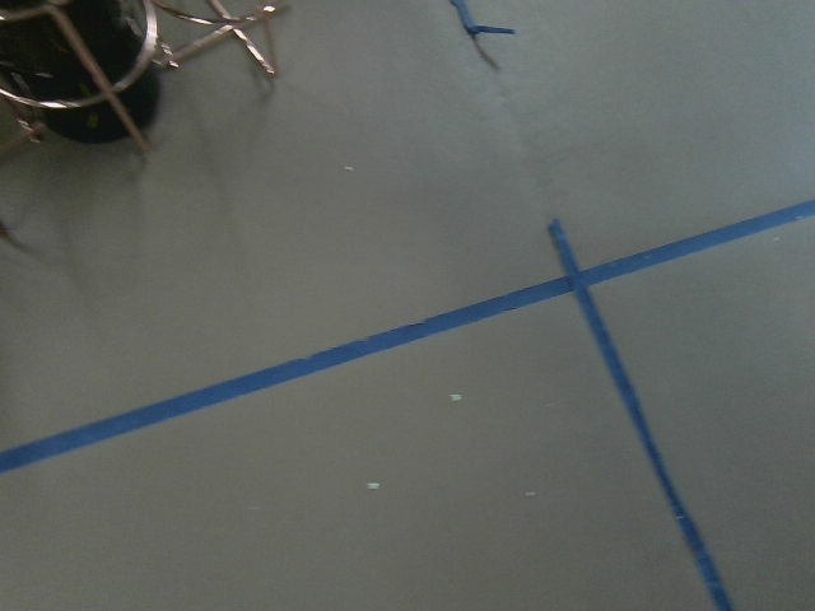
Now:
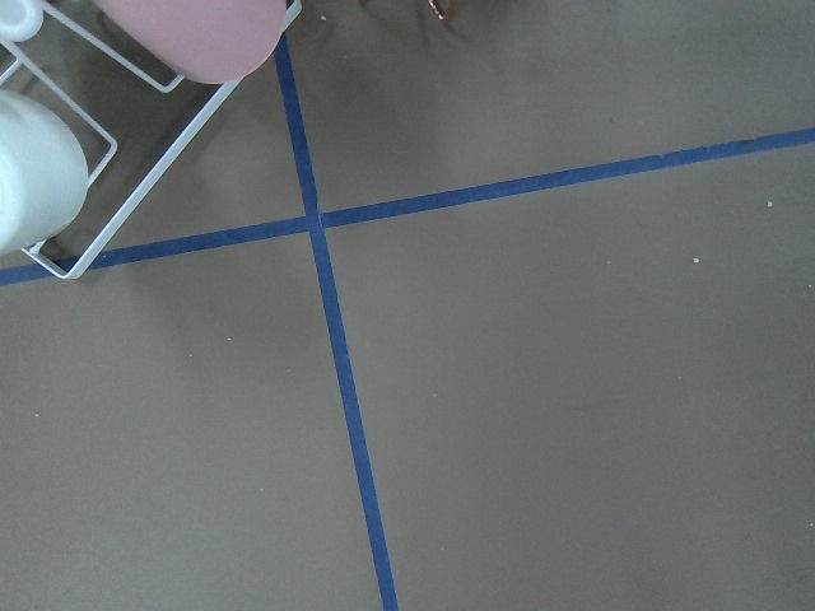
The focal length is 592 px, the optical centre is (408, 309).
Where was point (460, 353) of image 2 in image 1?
out of view
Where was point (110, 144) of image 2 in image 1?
out of view
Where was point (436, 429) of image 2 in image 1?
out of view
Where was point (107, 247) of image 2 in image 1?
out of view
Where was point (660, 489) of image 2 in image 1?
out of view
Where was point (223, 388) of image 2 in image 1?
out of view
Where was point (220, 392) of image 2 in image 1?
out of view
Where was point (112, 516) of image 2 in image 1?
out of view
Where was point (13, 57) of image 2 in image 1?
out of view
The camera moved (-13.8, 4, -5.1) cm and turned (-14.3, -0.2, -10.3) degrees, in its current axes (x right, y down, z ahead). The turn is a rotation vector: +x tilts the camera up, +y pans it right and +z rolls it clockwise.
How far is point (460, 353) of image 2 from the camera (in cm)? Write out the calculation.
Same point in image 1: out of view, so can't triangulate
Depth by eye ≈ 39.3 cm
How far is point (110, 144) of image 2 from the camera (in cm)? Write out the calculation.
Same point in image 1: out of view, so can't triangulate
Depth by eye ≈ 37.0 cm
